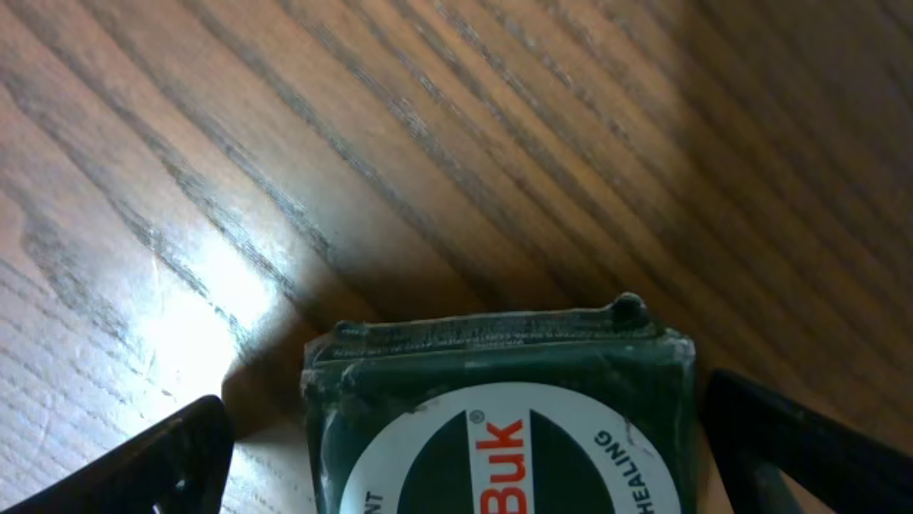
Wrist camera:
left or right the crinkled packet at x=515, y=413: right
